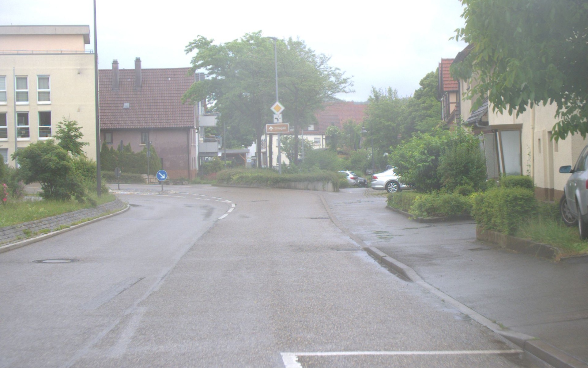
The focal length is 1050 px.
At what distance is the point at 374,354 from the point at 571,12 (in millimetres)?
8065

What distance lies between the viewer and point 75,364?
26.6 feet

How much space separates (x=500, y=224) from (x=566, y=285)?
544cm

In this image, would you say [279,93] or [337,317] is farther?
[279,93]

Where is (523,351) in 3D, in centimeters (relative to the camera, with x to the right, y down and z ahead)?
(193, 142, 877)

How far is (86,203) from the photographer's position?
33.1 metres

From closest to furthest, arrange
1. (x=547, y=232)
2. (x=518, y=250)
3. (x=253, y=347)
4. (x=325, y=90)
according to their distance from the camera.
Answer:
(x=253, y=347) < (x=547, y=232) < (x=518, y=250) < (x=325, y=90)

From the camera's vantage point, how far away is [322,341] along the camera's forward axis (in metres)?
9.33

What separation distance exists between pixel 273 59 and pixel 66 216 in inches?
1394

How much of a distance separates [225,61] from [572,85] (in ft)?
166

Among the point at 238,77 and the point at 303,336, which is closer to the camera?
the point at 303,336

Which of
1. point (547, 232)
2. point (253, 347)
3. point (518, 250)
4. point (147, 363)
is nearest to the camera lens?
point (147, 363)

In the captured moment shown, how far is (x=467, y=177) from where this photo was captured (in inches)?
1096

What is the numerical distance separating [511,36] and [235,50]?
50447 mm

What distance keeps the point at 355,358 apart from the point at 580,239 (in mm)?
7464

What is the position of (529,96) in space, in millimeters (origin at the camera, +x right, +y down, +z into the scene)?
(4000, -1405, 17663)

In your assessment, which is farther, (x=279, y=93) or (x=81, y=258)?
(x=279, y=93)

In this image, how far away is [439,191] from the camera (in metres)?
29.9

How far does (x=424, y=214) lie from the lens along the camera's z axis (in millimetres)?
26052

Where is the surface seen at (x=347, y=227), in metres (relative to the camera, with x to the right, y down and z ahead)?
(1.37, 1.15, 25.81)

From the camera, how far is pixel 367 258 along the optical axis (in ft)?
57.1

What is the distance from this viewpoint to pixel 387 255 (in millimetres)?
17157

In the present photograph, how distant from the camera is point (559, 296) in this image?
1156cm
